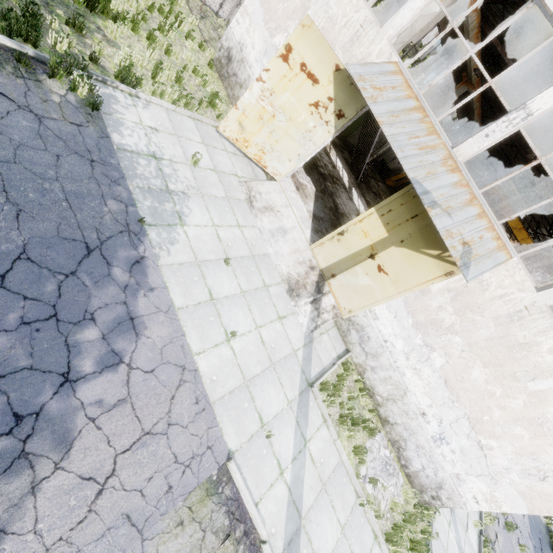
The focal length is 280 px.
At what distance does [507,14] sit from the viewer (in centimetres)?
1275

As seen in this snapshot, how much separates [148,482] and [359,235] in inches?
315

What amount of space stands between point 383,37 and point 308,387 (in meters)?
10.0

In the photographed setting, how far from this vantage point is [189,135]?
8477mm

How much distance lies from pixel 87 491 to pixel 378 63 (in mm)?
10635

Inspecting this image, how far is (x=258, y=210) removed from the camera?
368 inches

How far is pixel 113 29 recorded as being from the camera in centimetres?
769

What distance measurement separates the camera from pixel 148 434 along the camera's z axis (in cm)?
443

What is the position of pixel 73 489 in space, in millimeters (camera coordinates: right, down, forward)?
(-2633, 2756, 3578)

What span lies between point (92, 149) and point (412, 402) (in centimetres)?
1091

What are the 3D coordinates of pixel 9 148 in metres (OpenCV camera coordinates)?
(-4.56, -2.20, 4.73)

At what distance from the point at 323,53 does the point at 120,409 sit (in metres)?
9.24

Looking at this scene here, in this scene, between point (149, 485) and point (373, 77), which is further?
point (373, 77)

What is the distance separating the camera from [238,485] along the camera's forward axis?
5.04m

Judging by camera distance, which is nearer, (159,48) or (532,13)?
(159,48)

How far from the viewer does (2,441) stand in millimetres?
3326

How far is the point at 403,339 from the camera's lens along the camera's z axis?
338 inches

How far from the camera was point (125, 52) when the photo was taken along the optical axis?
7762 mm

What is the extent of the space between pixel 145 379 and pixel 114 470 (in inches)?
50.2

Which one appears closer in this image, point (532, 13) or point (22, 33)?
point (22, 33)

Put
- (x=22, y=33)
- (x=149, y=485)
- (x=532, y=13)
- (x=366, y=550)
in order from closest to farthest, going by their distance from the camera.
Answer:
(x=149, y=485)
(x=22, y=33)
(x=366, y=550)
(x=532, y=13)

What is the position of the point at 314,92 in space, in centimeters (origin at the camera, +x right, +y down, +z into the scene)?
(109, -535, 802)

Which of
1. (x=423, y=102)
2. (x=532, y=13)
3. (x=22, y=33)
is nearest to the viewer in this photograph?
(x=22, y=33)
